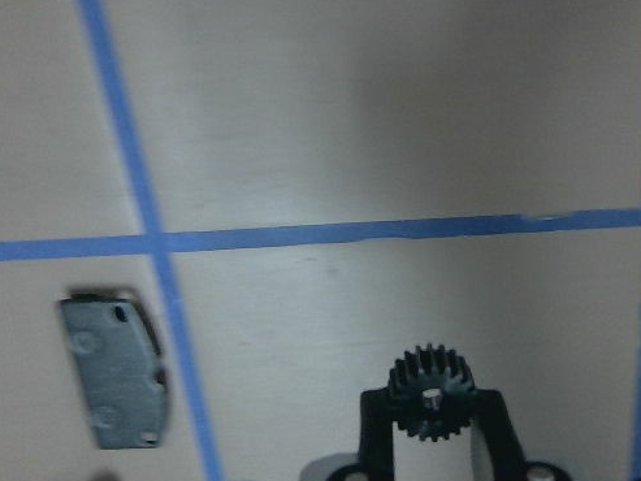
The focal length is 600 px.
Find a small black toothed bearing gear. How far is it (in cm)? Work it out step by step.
Position in the image: (431, 388)
Edges: (431, 345), (431, 438)
Apparent span = 438 - 345 = 93 px
Physical span ≈ 2.3 cm
Depth = focal length * physical span / apparent span = 600 * 2.3 / 93 = 14.8 cm
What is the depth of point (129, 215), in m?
0.278
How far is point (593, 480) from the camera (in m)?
0.347
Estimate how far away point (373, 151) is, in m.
0.272
